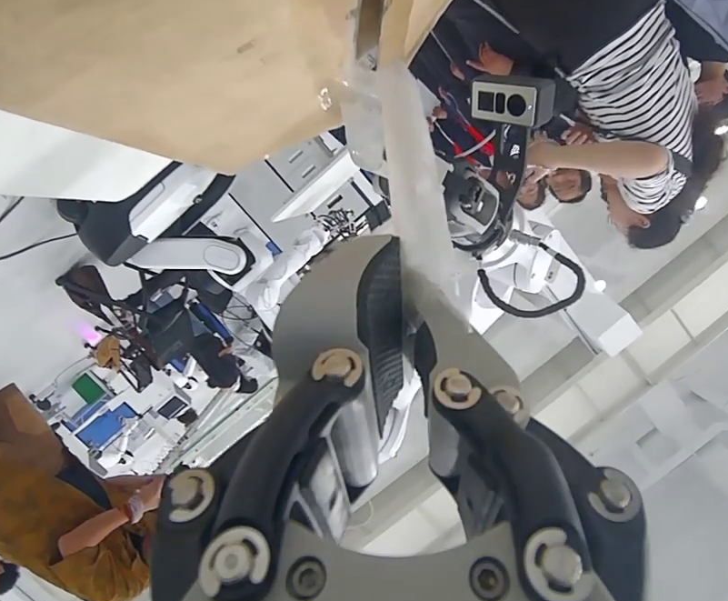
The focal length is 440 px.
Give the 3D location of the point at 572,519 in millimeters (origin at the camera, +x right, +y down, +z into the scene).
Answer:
(31, 33, 64)

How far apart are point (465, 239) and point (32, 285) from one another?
107.00 inches

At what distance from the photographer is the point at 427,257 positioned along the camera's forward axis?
0.129m

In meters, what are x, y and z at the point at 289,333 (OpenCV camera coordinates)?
(-0.018, 0.008, 0.110)

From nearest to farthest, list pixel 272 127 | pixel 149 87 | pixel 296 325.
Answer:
pixel 296 325
pixel 149 87
pixel 272 127

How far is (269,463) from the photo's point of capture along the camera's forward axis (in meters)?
0.077

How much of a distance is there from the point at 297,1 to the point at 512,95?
0.250m

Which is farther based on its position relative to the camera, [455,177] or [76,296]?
[76,296]

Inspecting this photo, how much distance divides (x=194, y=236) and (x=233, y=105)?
2076mm

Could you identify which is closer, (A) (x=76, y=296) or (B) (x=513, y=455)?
(B) (x=513, y=455)

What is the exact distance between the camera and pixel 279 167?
312.0cm

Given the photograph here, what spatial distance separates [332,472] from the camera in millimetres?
89

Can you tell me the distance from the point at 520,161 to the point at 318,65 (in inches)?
8.67

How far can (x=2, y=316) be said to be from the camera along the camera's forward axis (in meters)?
2.446

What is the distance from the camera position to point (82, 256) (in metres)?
2.523

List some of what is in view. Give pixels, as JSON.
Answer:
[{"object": "clear tape strip", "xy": [404, 158]}]

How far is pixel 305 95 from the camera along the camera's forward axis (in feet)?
0.828

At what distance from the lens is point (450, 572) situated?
0.203ft
